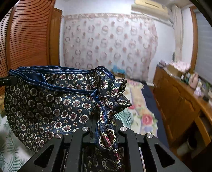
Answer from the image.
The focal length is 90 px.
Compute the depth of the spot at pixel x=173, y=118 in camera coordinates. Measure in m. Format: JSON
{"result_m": 0.95}

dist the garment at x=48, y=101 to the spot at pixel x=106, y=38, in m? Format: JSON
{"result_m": 1.87}

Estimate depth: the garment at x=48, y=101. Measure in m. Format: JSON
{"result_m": 0.13}

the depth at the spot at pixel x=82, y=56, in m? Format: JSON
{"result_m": 1.90}

